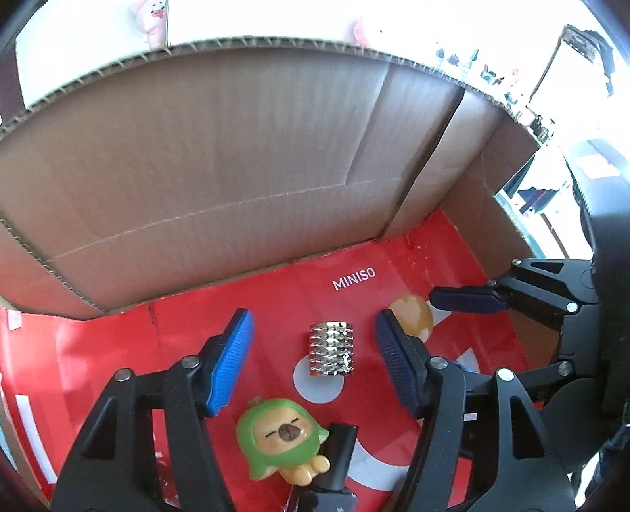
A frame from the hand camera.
What distance is the spot at pixel (x=293, y=292) from the camera at?
Answer: 0.158 m
Would you say the spot at pixel (x=194, y=165) is behind the shiny ridged metal cylinder at (x=329, y=348), depth-wise, from the camera's view? (Y/N)
Answer: N
Could you estimate how far the cardboard box at (x=195, y=156) is from the camera?
Answer: 0.069 m
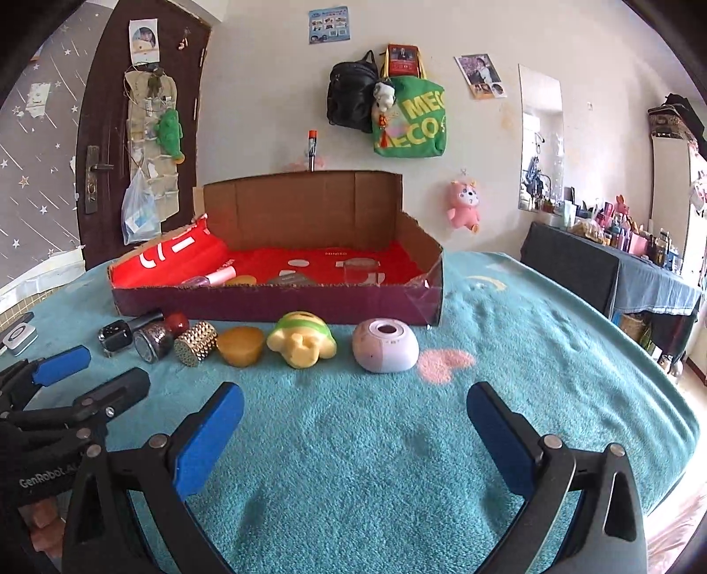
What distance is the pink dome at (x=385, y=345) from the camera at?
Answer: 0.173 m
Would you say the green-yellow toy at (x=303, y=340) is behind the cardboard box at (x=274, y=303), depth-wise, from the camera's view? (Y/N)
Answer: N
Could you estimate how far the red-capped jar at (x=159, y=338) is from the camera?
Answer: 0.175 m
